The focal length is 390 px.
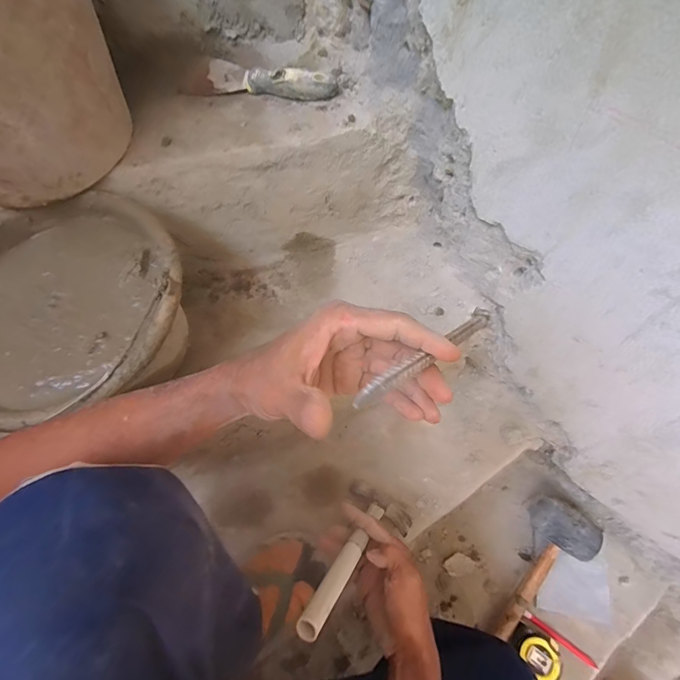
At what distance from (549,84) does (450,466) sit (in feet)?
1.697

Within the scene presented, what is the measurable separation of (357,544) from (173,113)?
0.550 m

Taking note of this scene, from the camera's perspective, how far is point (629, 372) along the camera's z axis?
42.5 cm

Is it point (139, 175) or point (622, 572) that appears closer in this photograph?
point (139, 175)

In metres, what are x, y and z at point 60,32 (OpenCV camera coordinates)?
(-0.232, -0.255, 0.327)

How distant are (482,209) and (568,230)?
89mm

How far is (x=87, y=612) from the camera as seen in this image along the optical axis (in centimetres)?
16.9

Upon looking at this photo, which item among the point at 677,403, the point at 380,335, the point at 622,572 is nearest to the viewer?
the point at 380,335

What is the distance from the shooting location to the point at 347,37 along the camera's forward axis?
0.461 meters

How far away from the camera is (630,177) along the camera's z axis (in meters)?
0.303

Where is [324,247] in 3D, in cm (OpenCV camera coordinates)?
(-2.3, -13.7, 58.9)

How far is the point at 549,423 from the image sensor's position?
0.610m

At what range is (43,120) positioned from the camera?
0.353 m

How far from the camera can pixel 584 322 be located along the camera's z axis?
42.5 cm

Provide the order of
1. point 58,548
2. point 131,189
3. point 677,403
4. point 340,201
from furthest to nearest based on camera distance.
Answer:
point 340,201 > point 131,189 > point 677,403 > point 58,548

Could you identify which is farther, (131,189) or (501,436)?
(501,436)

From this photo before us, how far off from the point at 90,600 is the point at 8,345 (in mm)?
324

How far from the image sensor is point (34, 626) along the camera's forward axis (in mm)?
160

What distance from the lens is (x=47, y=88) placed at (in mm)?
339

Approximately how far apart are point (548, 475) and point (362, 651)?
454 millimetres

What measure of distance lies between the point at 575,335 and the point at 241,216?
0.432 metres

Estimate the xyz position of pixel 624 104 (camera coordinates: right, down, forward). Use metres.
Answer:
(0.198, -0.164, 0.275)
